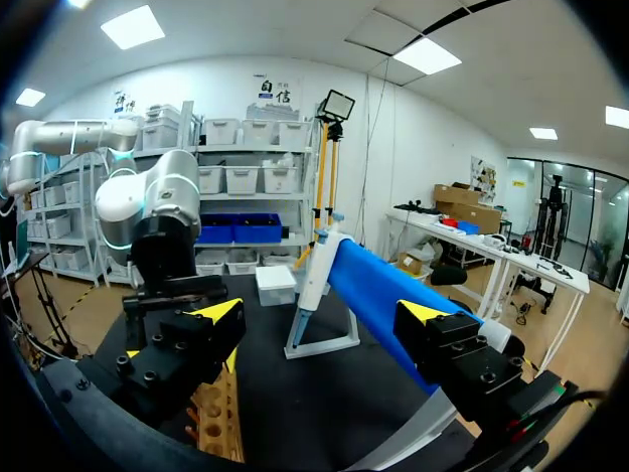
The pipette near (x=314, y=276) sits 0.9 feet from the camera.
The distance from the camera to pixel (x=317, y=391) comes out to 1.0 feet.
Seen from the camera, pixel (x=310, y=75) lies at a depth of 6.6 feet.
Of the pair pixel (x=309, y=204) and pixel (x=303, y=295), the one farther out is pixel (x=309, y=204).
Taking pixel (x=392, y=216) as the reference, pixel (x=427, y=138) is farther away by 1.2 feet.
By my estimate, pixel (x=492, y=272) is 3.8 feet from the camera.
Measured in 3D, the distance from the pipette near (x=314, y=276) to pixel (x=392, y=216) is 7.4 feet.
The Euclidean distance from pixel (x=427, y=138) to pixel (x=317, y=391) measures 11.2 feet.
